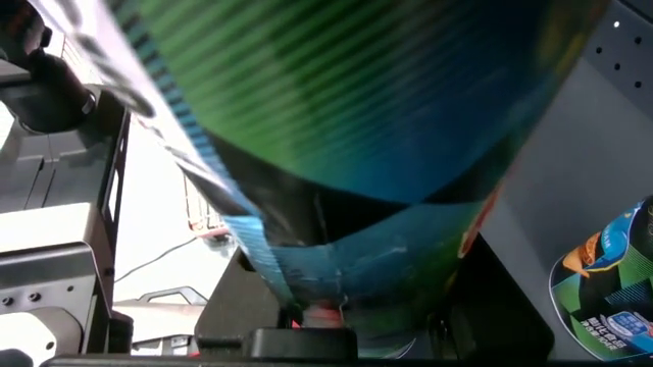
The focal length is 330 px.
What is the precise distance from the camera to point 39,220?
0.374m

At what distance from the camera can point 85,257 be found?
0.368 metres

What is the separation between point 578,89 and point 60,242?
0.535 m

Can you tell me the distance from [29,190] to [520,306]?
1.677 feet

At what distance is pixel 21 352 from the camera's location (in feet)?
0.999

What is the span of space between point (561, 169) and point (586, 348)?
0.417 feet

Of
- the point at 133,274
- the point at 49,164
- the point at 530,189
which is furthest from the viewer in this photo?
the point at 133,274

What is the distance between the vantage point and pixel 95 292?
0.362m

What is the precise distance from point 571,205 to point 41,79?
54.7cm

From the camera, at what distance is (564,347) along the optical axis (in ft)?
0.590

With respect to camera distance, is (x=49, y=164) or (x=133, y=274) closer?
(x=49, y=164)

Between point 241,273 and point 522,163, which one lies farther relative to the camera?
point 522,163

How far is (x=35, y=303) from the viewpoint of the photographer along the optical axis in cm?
35.2

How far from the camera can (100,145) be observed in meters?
0.440

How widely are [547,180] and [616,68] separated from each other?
0.146 meters

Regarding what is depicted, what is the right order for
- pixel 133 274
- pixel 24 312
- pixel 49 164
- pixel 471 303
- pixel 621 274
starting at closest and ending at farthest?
1. pixel 471 303
2. pixel 621 274
3. pixel 24 312
4. pixel 49 164
5. pixel 133 274

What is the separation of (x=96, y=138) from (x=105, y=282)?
19.1 cm

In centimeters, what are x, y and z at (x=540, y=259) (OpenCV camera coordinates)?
(13.7, 4.9, 21.0)

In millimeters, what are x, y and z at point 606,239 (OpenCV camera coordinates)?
(137, 27, 160)

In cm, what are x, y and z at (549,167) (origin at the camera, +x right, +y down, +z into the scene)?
(17.0, -1.1, 25.0)

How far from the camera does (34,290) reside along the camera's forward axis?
361 mm

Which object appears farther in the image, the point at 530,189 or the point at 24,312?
the point at 24,312

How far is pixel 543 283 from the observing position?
0.656 ft
